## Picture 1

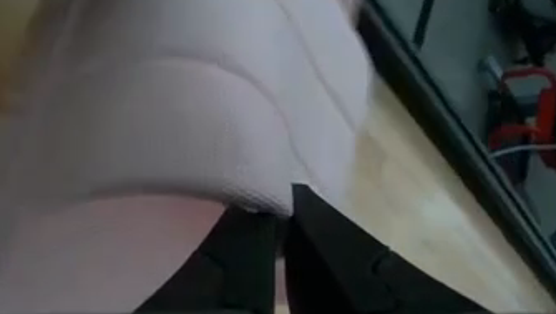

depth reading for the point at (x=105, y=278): 11.3 cm
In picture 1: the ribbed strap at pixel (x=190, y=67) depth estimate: 9.2 cm
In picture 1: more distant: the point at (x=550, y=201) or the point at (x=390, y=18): the point at (x=550, y=201)
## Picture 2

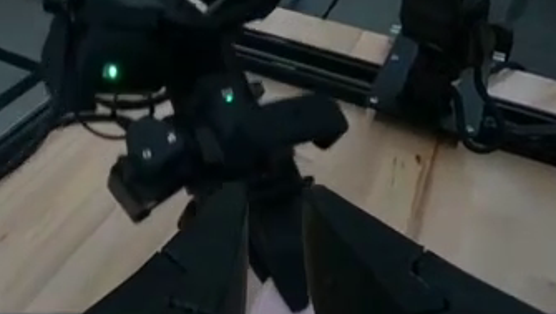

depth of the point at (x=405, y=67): 67.8 cm
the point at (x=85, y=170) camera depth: 53.6 cm
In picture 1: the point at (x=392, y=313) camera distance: 6.1 cm
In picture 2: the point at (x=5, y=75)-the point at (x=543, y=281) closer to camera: the point at (x=543, y=281)
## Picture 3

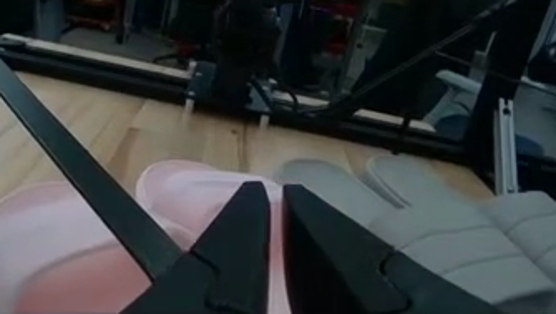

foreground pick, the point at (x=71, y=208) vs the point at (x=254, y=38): the point at (x=71, y=208)
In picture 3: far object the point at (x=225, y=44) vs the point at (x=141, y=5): the point at (x=141, y=5)
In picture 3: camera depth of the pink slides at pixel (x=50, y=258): 23.3 cm
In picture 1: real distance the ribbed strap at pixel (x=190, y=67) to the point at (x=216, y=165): 1.9 cm
